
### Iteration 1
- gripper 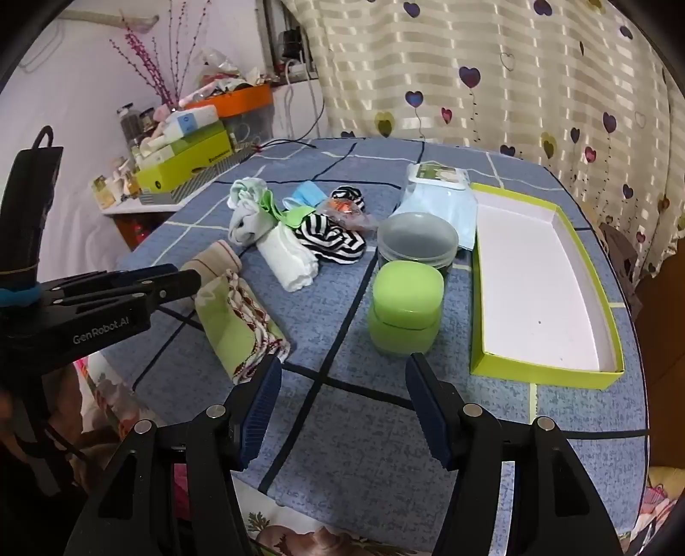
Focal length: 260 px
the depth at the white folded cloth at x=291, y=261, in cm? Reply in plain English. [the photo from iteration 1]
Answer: 26.5 centimetres, roughly.

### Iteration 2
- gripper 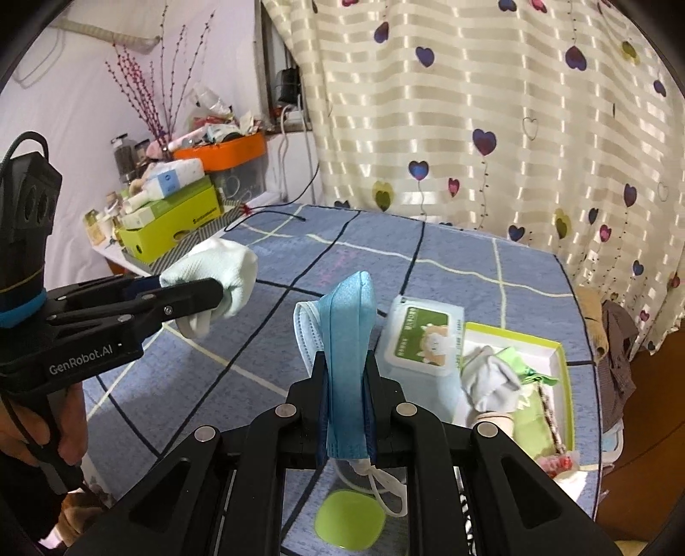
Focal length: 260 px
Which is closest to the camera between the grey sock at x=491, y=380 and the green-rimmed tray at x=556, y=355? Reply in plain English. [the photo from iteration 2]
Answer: The grey sock is closer.
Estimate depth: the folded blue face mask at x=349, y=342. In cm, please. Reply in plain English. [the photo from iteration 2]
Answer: Approximately 10.8 centimetres.
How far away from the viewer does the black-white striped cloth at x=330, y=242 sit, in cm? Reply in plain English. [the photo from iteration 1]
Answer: It's roughly 26.2 centimetres from the lens.
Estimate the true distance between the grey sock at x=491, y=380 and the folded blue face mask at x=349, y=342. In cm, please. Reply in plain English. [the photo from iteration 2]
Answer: ~19.0 centimetres
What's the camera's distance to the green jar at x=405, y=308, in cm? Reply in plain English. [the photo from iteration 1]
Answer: Estimated at 16.2 centimetres.
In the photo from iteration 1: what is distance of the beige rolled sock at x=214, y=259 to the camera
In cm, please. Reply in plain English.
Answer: Somewhere near 25.6 centimetres.
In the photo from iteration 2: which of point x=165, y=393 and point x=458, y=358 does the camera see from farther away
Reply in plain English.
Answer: That's point x=165, y=393.
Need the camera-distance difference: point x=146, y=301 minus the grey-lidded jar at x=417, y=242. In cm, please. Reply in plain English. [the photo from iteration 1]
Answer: -10.0 centimetres, approximately.
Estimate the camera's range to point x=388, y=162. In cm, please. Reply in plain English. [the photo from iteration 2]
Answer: Maybe 55.6 centimetres.
